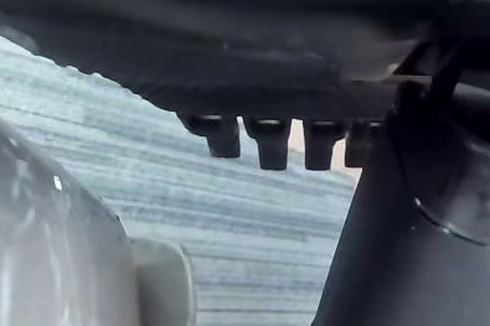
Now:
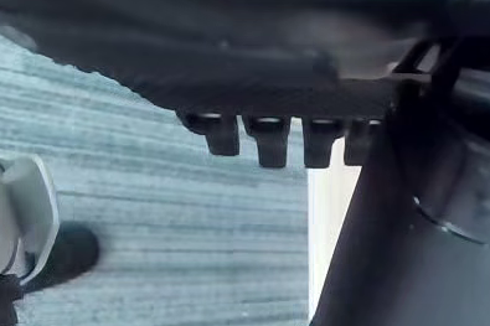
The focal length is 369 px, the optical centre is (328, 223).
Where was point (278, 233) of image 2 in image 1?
hidden
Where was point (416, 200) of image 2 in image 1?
on the gripper
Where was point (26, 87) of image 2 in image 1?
[85, 138]
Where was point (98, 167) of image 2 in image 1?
[151, 221]
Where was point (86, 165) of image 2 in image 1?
[139, 218]
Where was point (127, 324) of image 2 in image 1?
out of view
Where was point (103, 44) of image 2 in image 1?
on the gripper
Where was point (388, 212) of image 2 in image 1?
on the gripper
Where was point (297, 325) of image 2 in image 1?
out of view
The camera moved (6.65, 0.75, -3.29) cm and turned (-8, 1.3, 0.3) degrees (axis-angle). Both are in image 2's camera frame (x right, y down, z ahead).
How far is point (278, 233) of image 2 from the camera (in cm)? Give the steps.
Match in image 1: hidden, so can't triangulate
Estimated depth ≈ 57.5 cm
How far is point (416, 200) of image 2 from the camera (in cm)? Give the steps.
Match in image 1: it moves with the camera, so can't triangulate
Estimated depth ≈ 4.8 cm
